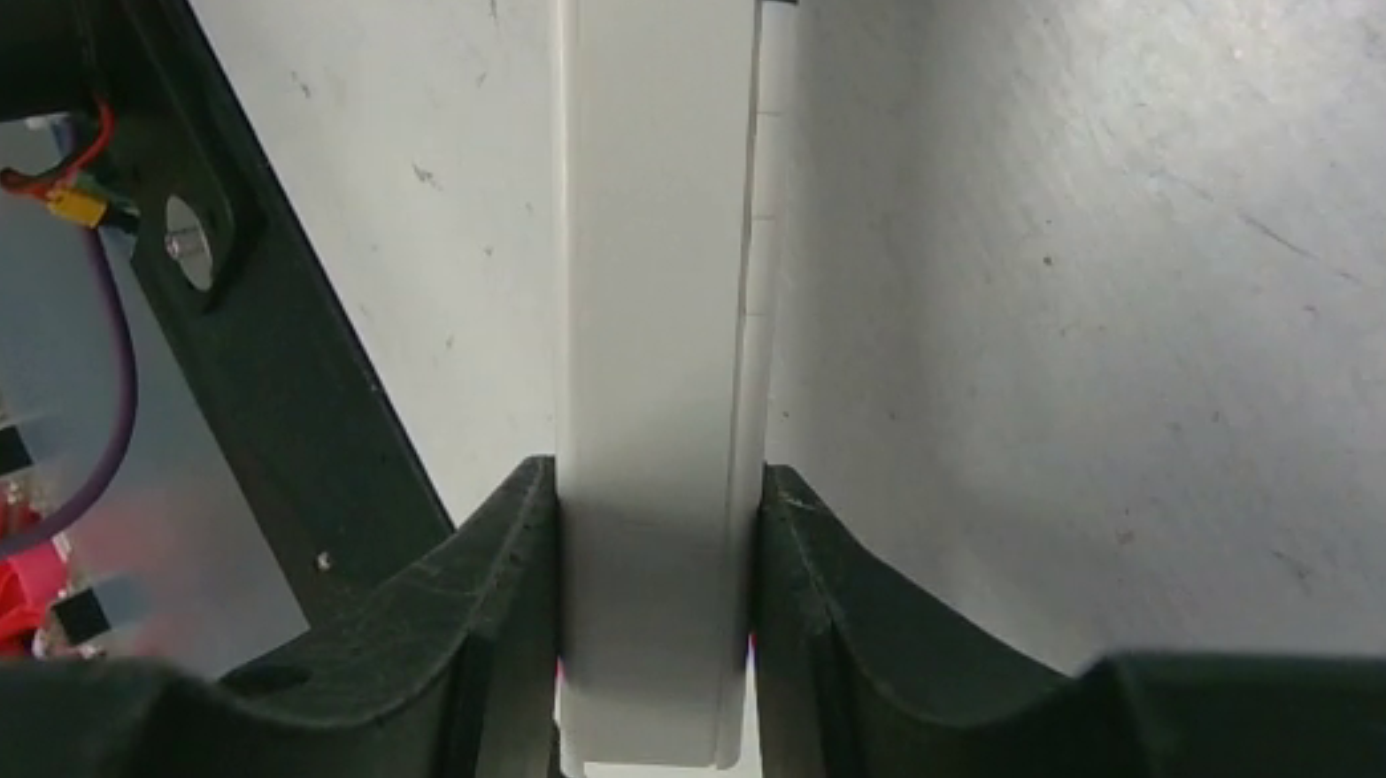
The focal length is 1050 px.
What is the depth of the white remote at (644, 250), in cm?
10.9
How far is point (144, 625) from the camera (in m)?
0.604
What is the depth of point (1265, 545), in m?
0.121
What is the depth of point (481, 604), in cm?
9.2
